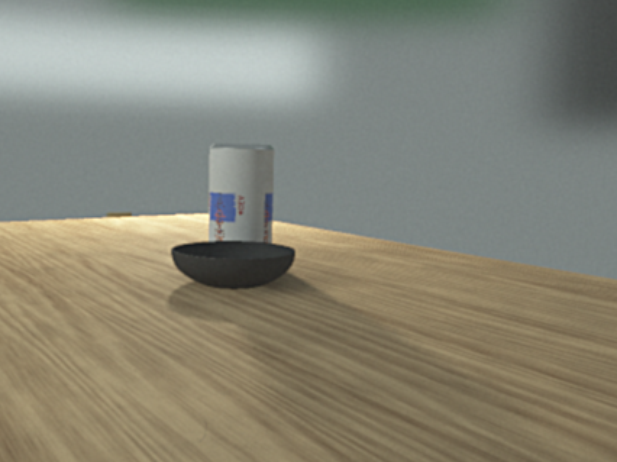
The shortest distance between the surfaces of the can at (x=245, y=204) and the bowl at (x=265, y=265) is 18 mm.
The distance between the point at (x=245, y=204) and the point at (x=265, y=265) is 125 mm.
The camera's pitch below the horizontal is 7 deg.
